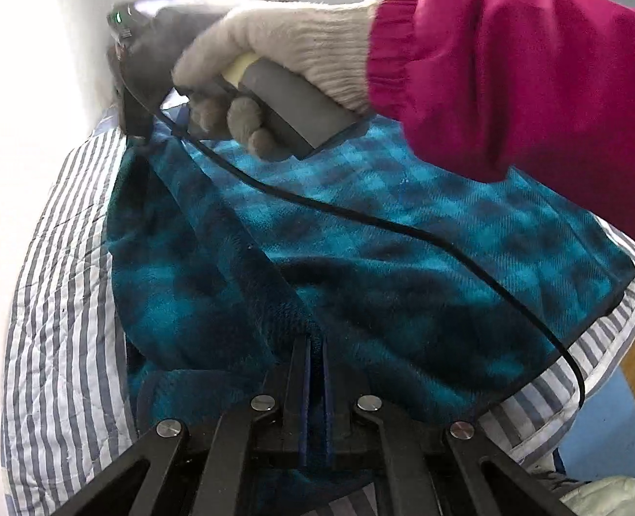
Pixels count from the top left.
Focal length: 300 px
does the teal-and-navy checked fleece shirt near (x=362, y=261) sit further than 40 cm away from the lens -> No
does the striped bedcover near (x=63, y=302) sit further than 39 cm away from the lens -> No
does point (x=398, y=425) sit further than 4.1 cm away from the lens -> Yes
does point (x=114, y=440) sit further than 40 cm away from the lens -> No
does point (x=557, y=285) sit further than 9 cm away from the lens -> Yes
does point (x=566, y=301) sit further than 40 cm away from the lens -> No
